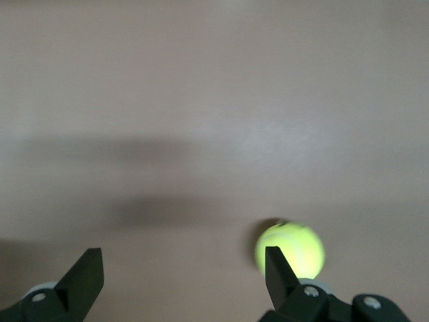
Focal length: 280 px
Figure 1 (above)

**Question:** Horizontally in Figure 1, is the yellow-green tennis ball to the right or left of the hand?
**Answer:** Right.

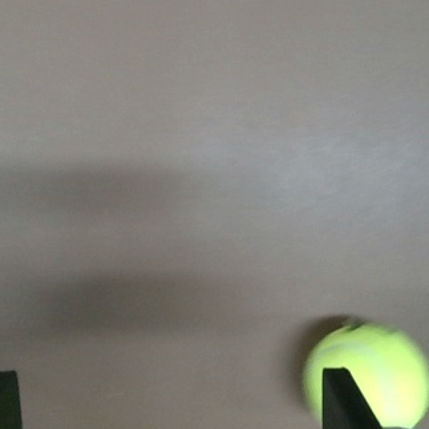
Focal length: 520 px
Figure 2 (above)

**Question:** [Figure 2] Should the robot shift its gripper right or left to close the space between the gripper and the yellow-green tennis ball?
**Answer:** Right.

